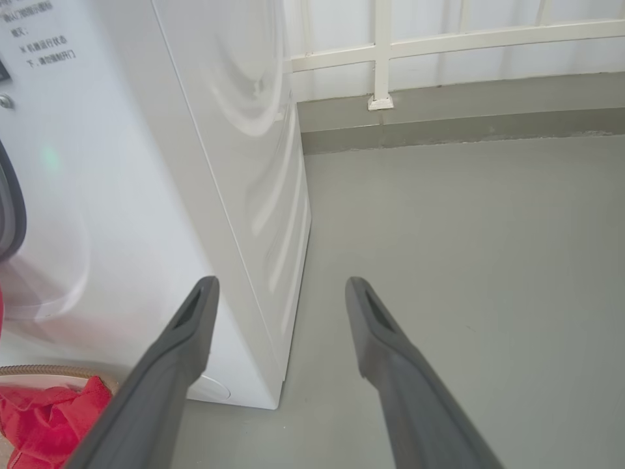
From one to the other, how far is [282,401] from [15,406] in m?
0.352

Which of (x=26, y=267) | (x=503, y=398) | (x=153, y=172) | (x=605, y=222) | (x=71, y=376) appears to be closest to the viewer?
(x=153, y=172)

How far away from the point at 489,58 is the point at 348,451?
3.505 ft

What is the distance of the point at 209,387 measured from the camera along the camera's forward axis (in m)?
0.387

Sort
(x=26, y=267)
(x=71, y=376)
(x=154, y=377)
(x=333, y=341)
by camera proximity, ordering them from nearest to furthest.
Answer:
(x=154, y=377) < (x=26, y=267) < (x=71, y=376) < (x=333, y=341)

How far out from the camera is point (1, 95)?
0.530 feet

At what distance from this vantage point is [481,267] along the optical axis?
0.584 m

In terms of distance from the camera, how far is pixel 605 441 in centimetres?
37.9

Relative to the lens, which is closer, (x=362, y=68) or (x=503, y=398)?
(x=503, y=398)

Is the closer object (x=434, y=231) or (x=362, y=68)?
(x=434, y=231)

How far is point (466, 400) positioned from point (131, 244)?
43.7 centimetres

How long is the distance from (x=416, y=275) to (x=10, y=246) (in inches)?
22.45

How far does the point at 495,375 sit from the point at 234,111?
0.459 metres

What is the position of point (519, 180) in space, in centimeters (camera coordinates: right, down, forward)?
(44.9, -11.9, 74.9)

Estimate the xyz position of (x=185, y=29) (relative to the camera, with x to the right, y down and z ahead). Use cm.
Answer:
(-7.8, -12.8, 18.7)

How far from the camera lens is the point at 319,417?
42.3cm

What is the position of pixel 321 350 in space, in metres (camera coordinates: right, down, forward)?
(0.014, 0.178, 0.495)

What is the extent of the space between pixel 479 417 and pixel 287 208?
359 millimetres

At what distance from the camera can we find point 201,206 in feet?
0.695

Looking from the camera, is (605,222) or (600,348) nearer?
(600,348)

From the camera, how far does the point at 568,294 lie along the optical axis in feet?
1.727

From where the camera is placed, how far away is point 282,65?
0.454 meters

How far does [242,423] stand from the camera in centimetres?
42.5
